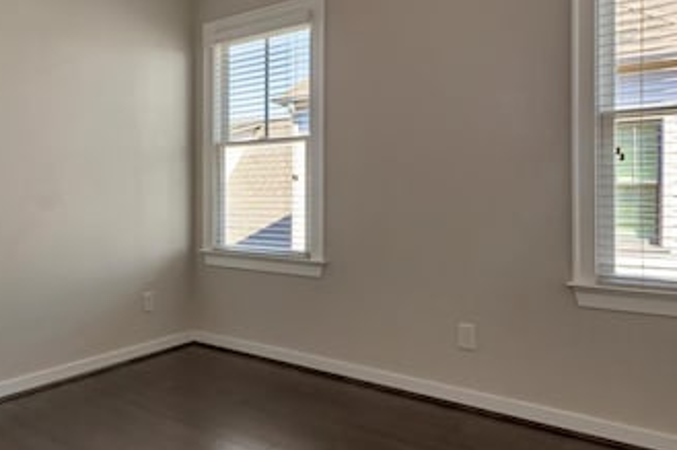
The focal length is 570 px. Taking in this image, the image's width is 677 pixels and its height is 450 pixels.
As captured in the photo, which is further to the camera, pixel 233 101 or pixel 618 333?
pixel 233 101

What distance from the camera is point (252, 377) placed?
3541 mm

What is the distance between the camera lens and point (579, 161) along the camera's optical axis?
9.71 feet

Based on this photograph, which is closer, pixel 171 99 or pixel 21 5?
pixel 21 5

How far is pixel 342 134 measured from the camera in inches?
140

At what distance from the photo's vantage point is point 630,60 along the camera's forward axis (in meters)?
2.89

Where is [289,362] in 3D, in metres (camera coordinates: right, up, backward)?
(-0.35, -0.90, -3.80)

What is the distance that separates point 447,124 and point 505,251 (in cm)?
73

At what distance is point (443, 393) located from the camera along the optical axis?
3.32m

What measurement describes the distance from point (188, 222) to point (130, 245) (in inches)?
23.2

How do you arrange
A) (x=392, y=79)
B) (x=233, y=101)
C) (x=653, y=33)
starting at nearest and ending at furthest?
(x=653, y=33)
(x=392, y=79)
(x=233, y=101)

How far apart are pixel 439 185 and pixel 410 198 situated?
17 centimetres

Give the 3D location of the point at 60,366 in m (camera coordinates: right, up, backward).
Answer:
(-1.68, -0.86, -3.21)

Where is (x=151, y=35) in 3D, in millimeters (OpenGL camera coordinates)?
(-1311, 1326, -3767)

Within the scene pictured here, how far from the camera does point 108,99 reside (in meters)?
3.45

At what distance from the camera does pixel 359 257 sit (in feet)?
11.6

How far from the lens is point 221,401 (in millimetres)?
3093

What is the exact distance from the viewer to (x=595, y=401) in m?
3.00

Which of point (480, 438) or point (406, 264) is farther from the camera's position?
point (406, 264)

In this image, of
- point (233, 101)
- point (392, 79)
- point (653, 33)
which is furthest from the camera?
point (233, 101)

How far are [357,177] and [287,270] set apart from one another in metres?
0.78

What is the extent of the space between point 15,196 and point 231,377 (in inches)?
66.6

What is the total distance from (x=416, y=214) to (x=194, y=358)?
1777mm
